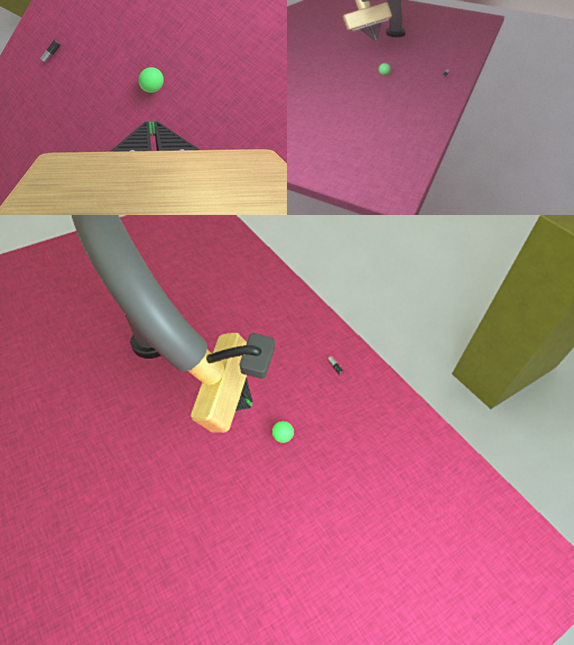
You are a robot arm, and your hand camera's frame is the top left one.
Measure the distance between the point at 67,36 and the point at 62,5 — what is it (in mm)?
63

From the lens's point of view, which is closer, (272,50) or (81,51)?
(272,50)

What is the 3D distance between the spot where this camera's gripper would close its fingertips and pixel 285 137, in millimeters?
232

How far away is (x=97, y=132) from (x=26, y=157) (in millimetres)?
198

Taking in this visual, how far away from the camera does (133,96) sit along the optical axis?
274mm

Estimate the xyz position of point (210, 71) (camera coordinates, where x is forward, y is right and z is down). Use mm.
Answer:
(243, 114, -62)

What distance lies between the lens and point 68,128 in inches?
12.14

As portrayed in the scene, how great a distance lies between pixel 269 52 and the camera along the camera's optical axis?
223mm

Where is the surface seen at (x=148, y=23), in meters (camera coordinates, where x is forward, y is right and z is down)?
(0.258, 0.009, -0.153)

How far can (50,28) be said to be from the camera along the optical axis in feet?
0.986

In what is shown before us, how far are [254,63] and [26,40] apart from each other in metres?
0.454

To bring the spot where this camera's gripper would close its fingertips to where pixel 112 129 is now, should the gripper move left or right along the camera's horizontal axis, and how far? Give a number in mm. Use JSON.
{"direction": "left", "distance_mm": 71}

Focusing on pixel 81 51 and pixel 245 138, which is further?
pixel 81 51

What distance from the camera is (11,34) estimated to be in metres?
1.470

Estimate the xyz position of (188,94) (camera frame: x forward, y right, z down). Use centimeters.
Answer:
(25.2, 8.0, -2.4)

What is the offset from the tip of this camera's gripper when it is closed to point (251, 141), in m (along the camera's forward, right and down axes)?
(0.083, 0.172, 0.039)

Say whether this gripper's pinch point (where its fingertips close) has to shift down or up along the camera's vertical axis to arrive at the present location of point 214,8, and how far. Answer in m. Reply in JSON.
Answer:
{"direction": "up", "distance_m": 0.180}

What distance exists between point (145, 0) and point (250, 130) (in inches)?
11.45

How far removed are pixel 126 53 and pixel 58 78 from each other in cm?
15.9

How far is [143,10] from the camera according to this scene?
25.9 cm

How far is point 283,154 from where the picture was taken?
0.229 meters

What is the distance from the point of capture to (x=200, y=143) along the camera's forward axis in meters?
0.254

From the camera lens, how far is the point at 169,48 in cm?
25.4

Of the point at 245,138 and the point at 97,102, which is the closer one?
the point at 245,138

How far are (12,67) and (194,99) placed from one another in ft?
1.338
